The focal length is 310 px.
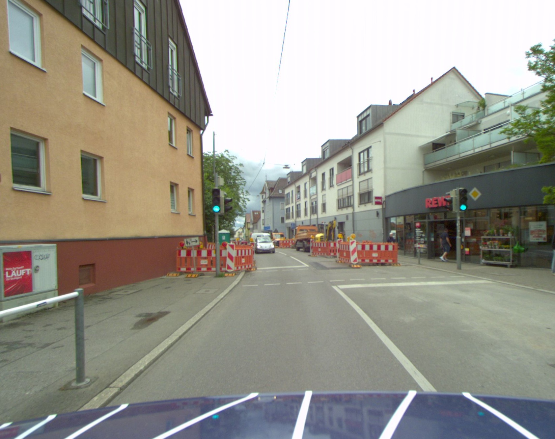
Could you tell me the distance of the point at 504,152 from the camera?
1842 centimetres

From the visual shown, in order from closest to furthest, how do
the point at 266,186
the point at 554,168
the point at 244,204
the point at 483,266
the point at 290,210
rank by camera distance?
the point at 554,168, the point at 483,266, the point at 244,204, the point at 290,210, the point at 266,186

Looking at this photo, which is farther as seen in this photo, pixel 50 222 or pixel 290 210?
pixel 290 210

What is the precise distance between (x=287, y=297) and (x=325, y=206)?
3059cm

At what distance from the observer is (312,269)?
14.8 meters

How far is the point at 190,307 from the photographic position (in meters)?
7.38

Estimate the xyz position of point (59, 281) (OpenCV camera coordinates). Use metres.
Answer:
(-5.03, 1.47, 7.73)

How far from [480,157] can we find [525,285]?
14.3 m

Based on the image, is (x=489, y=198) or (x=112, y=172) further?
(x=489, y=198)

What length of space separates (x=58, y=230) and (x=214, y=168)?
54.6 feet

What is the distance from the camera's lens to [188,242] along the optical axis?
39.5ft

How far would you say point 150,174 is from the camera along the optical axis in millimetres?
11587

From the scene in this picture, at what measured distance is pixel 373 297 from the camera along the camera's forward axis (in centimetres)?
777

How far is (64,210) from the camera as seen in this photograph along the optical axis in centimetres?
800

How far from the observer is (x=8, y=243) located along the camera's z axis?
668cm

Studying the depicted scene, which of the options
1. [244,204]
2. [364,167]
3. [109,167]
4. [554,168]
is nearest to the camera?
[109,167]

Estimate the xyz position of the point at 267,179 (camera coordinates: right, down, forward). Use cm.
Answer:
(-191, -1025, 8109)

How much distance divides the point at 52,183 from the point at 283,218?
62.3 m

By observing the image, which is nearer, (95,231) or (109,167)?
(95,231)

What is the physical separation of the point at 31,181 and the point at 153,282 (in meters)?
5.05

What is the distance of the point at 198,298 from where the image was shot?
8385 millimetres

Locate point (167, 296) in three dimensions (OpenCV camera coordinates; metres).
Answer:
(-3.02, 2.17, 8.89)

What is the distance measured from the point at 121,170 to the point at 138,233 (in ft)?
6.74
